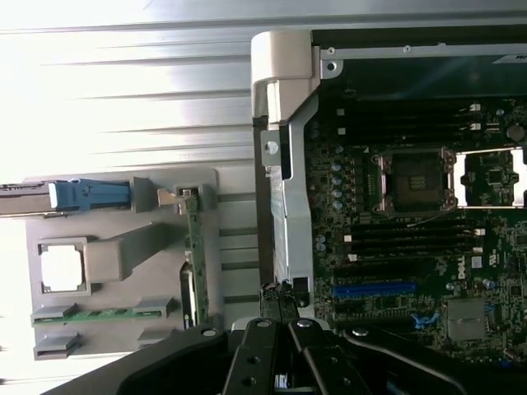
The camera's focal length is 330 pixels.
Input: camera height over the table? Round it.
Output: 15 inches
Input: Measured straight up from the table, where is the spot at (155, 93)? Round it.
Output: 0 inches
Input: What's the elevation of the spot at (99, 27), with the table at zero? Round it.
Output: 0 inches
